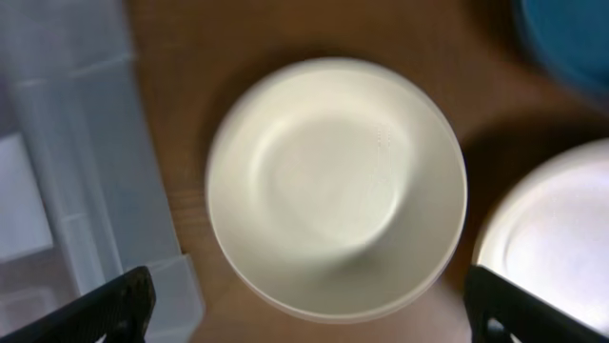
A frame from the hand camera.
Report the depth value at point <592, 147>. Maybe 25.5 centimeters.
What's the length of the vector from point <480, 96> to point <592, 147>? About 9.9 centimeters.
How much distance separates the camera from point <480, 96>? It's about 26.6 centimeters away.
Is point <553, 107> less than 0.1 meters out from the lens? No.
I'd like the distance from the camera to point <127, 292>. It's roughly 8.3 centimeters from the lens.
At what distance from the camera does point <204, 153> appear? Looks like 30.5 centimeters.
